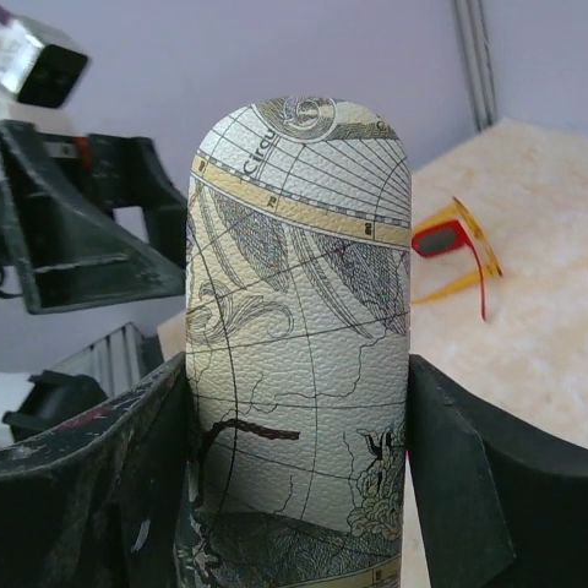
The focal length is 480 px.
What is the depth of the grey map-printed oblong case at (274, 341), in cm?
12.1
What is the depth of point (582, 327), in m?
0.472
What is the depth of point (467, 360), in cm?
49.6
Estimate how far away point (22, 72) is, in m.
0.267
